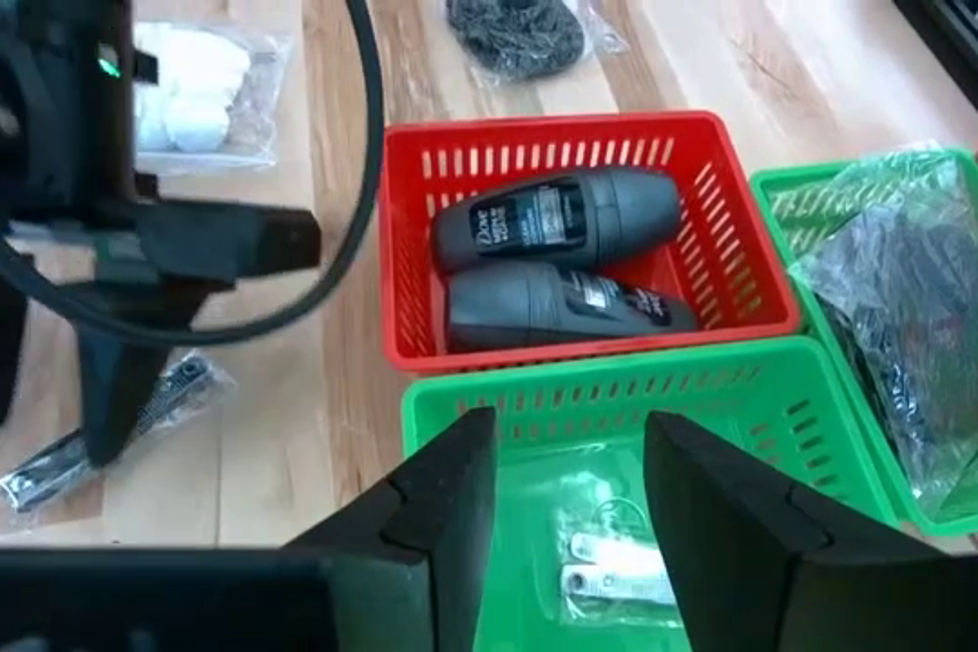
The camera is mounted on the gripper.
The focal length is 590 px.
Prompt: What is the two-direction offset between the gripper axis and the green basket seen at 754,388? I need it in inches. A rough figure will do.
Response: right: 3 in, down: 2 in

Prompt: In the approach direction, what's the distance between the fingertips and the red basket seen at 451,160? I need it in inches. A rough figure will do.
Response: 7 in

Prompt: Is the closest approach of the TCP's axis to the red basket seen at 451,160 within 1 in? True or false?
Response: false

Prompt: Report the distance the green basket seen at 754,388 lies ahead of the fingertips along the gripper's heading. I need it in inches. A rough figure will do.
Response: 4 in

